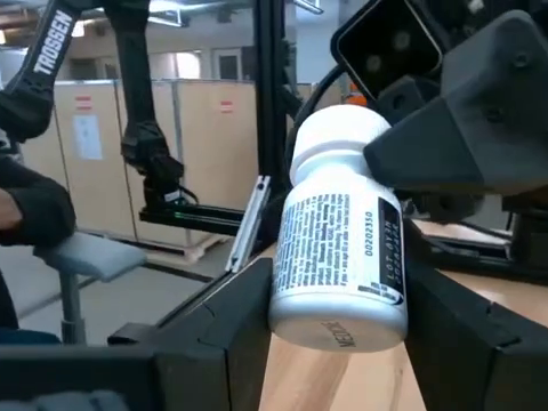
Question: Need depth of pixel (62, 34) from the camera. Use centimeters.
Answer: About 52.1 cm

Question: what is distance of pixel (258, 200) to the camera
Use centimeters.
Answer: About 54.5 cm

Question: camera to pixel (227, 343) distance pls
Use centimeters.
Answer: About 6.1 cm

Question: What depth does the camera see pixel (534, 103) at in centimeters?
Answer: About 11.8 cm

